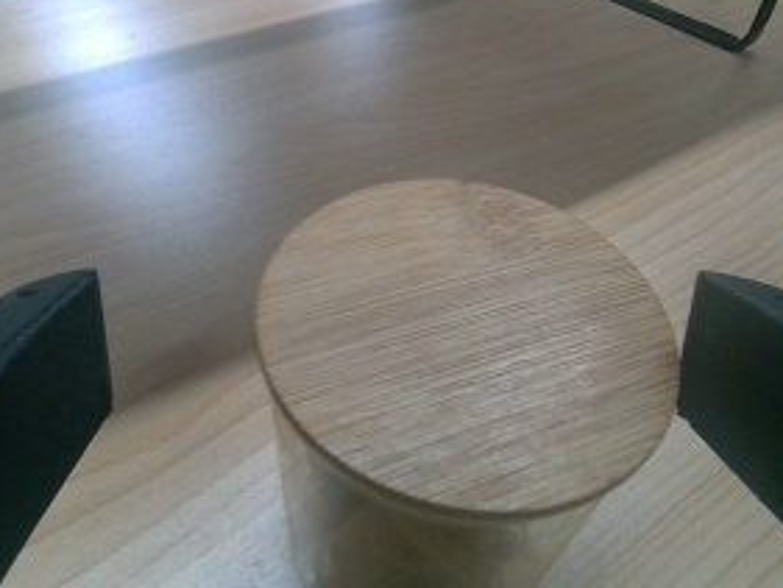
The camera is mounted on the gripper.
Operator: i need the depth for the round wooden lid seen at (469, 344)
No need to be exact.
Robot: Approximately 4 in.
